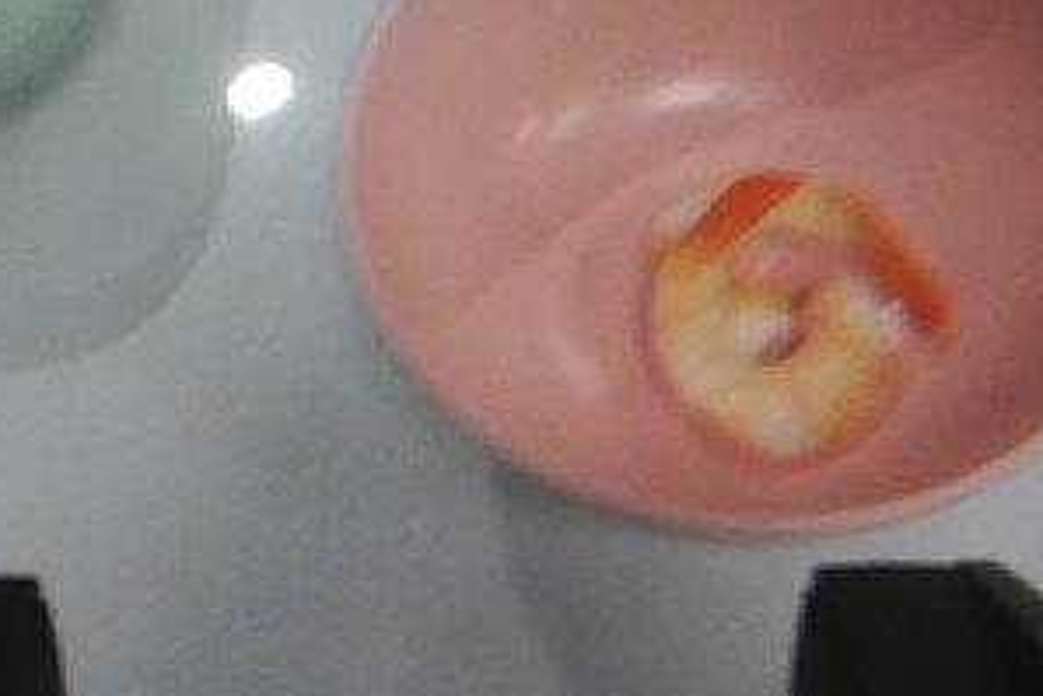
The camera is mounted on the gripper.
The direction from the pink bowl at [673, 12] to the shrimp in the image: down or up?
Answer:
down
Is the shrimp too wide to fit in the gripper, which opens to 10cm?
Answer:
no
